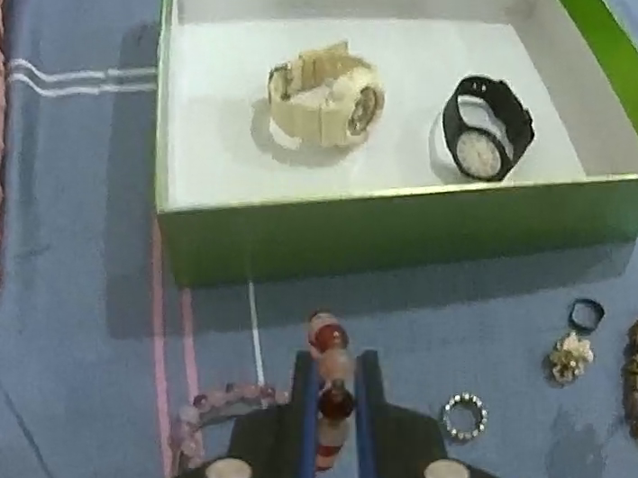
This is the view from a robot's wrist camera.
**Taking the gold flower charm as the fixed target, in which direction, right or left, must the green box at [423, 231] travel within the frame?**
right

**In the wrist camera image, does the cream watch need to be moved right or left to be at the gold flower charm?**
right

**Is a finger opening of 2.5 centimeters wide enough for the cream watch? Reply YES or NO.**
NO

